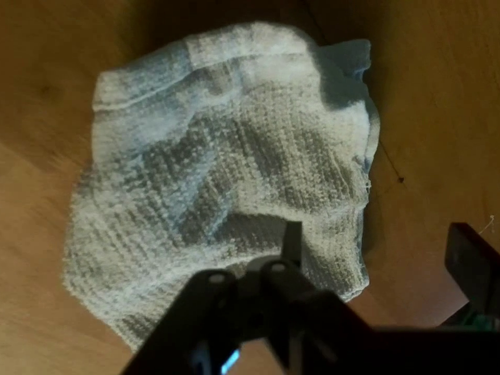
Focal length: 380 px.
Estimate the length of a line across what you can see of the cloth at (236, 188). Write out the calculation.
Real size: about 16.4 cm
Endpoints: (81, 178), (367, 198)
Size in the image = sqrt((367 - 81)^2 + (198 - 178)^2) = 287 px
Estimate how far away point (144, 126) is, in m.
0.155
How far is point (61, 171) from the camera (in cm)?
18.9
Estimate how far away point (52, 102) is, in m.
0.172
